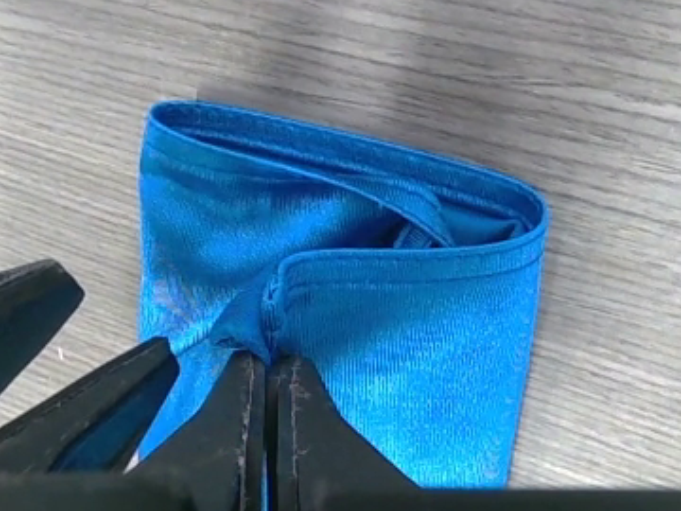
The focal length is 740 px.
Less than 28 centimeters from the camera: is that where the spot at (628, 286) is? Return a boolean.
True

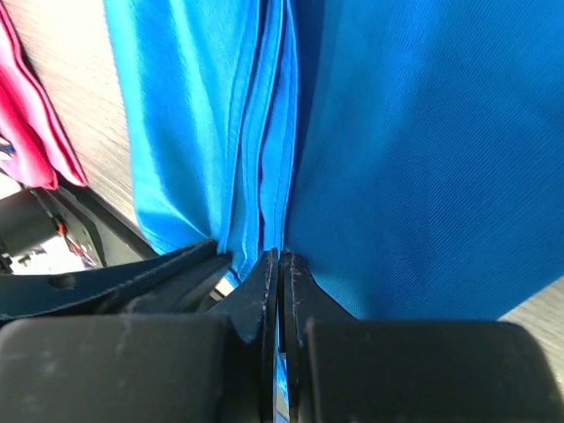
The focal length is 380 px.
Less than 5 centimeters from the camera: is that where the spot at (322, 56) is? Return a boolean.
False

